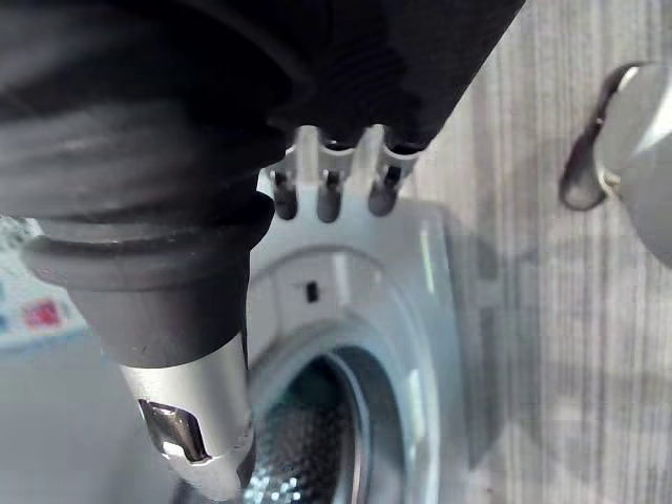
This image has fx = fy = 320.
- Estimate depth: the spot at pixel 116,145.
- The distance from the camera to the spot at pixel 116,145 is 1.5 inches.
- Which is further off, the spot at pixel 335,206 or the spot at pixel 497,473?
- Between the spot at pixel 335,206 and the spot at pixel 497,473, the object deeper in the scene is the spot at pixel 497,473.
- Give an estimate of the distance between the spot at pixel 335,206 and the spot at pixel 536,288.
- The Euclidean distance from the spot at pixel 335,206 to the spot at pixel 536,288 measures 17.8 inches.
